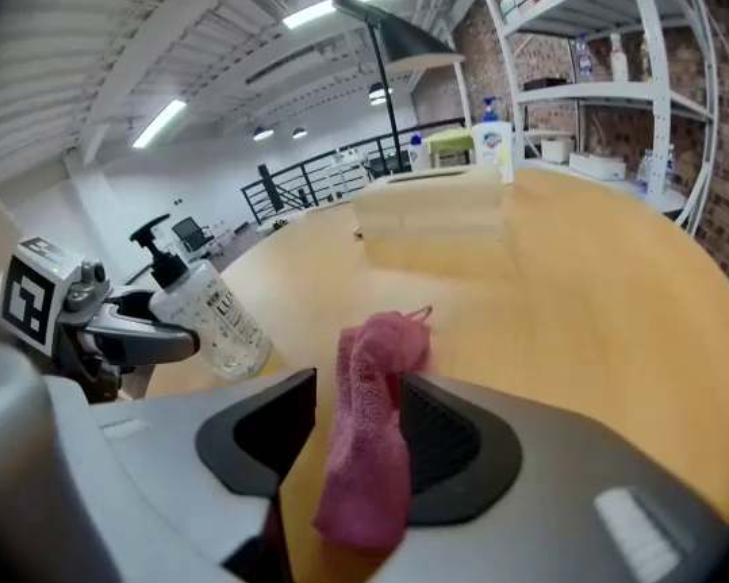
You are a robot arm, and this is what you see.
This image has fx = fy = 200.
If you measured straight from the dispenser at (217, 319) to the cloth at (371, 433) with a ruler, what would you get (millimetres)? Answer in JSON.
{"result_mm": 149}
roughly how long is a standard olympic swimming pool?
50 metres
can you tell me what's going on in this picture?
a gripper is holding a pinkish cloth over a round wooden table, with another gripper at a pump bottle on the left and shelves in the background.
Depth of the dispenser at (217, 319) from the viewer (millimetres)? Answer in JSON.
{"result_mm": 152}
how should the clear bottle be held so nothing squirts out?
by its body, without pressing the pump
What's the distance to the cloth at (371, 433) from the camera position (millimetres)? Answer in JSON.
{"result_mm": 102}
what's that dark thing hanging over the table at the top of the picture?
it's the shade of a black lamp.
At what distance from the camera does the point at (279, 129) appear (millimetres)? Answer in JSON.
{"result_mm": 4159}
